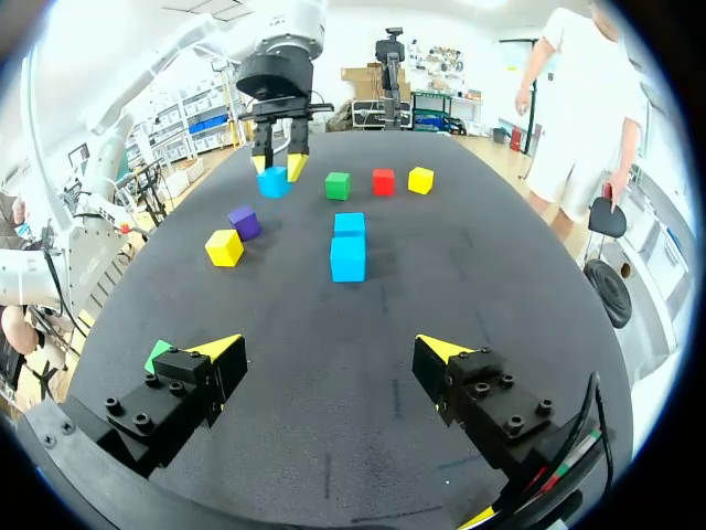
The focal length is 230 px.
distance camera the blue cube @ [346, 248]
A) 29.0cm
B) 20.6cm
B) 20.6cm

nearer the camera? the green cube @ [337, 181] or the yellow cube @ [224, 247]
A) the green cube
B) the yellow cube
B) the yellow cube

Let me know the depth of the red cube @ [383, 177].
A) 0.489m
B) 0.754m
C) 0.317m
C) 0.317m

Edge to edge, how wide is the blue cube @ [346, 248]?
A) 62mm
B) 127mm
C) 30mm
C) 30mm

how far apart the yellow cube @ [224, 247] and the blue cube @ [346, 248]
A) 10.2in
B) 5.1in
B) 5.1in

